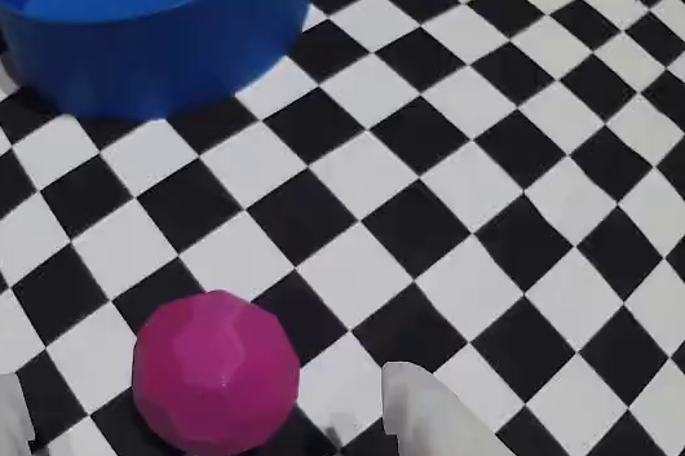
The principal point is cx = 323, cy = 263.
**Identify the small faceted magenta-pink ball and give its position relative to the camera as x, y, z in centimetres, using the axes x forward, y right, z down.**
(12.6, -1.9, 1.7)

